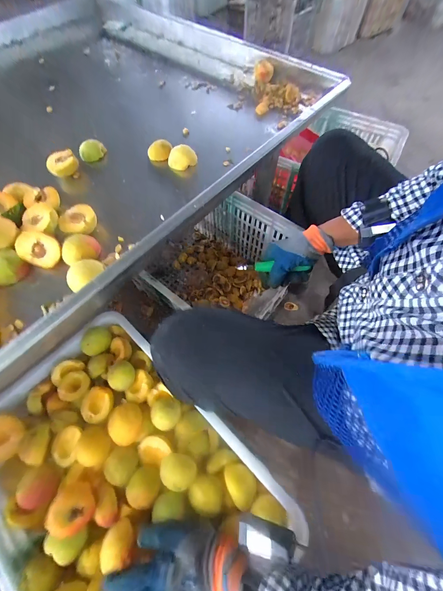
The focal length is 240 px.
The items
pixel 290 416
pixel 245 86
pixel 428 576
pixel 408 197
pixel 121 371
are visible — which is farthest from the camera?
pixel 245 86

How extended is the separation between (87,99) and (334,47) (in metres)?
1.329

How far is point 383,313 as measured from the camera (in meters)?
0.226

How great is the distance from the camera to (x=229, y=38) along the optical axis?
2.035ft

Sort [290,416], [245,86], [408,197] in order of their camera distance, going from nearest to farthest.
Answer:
1. [290,416]
2. [408,197]
3. [245,86]

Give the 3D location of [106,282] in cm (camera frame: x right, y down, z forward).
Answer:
(-16.9, -1.9, 35.3)

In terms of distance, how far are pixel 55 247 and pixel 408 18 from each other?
2.047 meters

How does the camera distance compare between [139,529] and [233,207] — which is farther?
[233,207]

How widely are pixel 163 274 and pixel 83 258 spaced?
46.9cm

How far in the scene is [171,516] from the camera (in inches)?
14.54

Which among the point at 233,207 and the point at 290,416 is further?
the point at 233,207

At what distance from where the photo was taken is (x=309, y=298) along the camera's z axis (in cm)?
80.2

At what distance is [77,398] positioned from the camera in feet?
1.474

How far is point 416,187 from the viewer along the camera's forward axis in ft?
1.106

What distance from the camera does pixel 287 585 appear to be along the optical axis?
0.872ft

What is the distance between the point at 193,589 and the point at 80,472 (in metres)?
0.232

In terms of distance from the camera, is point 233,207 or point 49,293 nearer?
point 49,293

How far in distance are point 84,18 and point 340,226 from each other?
44.26 inches

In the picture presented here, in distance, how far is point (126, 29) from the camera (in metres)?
0.771

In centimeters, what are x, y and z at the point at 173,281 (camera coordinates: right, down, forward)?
(-16.9, -4.9, 84.3)

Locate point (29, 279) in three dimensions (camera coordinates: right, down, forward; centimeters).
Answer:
(-32.0, -2.7, 40.0)

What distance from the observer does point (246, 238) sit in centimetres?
77.3

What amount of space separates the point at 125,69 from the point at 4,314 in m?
0.791
